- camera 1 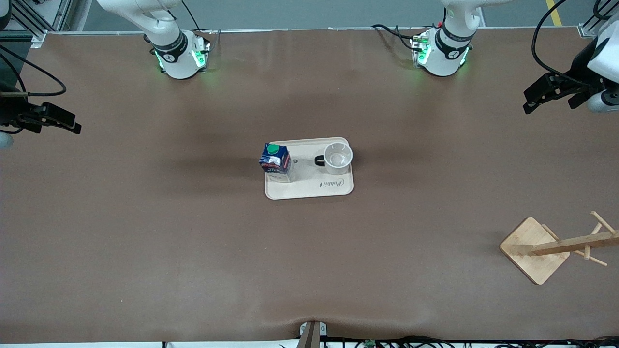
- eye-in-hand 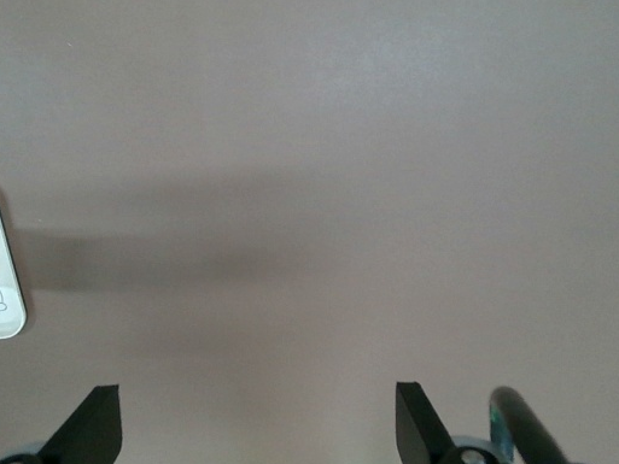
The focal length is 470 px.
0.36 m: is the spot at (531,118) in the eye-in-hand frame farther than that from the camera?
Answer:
yes
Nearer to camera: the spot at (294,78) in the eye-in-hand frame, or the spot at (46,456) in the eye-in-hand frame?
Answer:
the spot at (46,456) in the eye-in-hand frame
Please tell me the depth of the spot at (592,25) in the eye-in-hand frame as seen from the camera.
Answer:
0.532 m
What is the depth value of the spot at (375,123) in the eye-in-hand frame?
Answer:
0.559 m
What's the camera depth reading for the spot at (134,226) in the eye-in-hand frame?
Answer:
0.590 m
